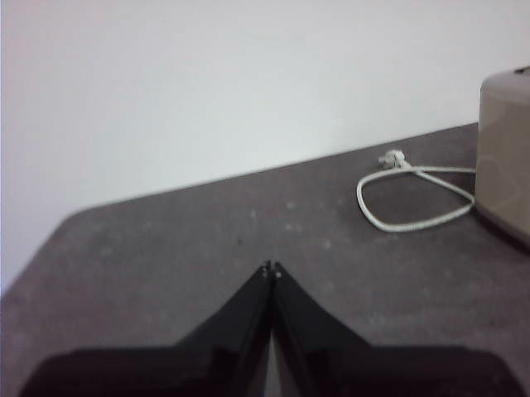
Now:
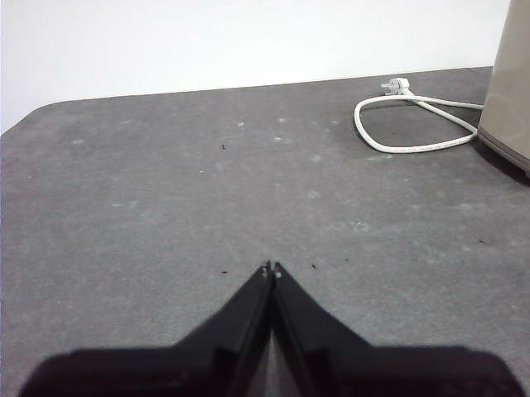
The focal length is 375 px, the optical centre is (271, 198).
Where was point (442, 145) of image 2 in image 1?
[443, 218]
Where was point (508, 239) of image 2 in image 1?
[518, 319]
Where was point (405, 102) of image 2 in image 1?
[403, 173]
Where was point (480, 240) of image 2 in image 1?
[491, 323]
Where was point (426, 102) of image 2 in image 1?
[422, 171]
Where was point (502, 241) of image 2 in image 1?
[512, 322]
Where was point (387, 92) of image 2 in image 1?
[384, 164]
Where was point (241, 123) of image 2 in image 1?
[253, 213]
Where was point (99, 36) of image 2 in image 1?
[118, 148]
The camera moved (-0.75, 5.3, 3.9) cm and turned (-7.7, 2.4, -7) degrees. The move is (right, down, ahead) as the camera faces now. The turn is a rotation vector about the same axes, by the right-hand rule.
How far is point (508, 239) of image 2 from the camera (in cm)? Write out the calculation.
Same point in image 1: (518, 319)
Lens distortion: small
With the camera's turn undone = (518, 319) rotated by (7.7, -2.4, 7) degrees = (475, 289)
Shift in y = 289 - 239 = 50 px
Pixels from centre = 289 - 198 = 91 px
Depth = (focal length * move down - pixels from centre * move ahead) / shift = (375 * 5.3 - 91 * 3.9) / 50 = (1987.5 - 354.9) / 50 = 1632.6 / 50 = 32.7 cm
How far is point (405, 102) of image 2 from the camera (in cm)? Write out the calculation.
Same point in image 1: (403, 173)
Lens distortion: small
With the camera's turn undone = (403, 173) rotated by (7.7, -2.4, 7) degrees = (393, 138)
Shift in y = 138 - 102 = 36 px
Pixels from centre = 138 - 198 = -60 px
Depth = (focal length * move down - pixels from centre * move ahead) / shift = (375 * 5.3 - (-60) * 3.9) / 36 = (1987.5 - (-234)) / 36 = 2221.5 / 36 = 61.7 cm
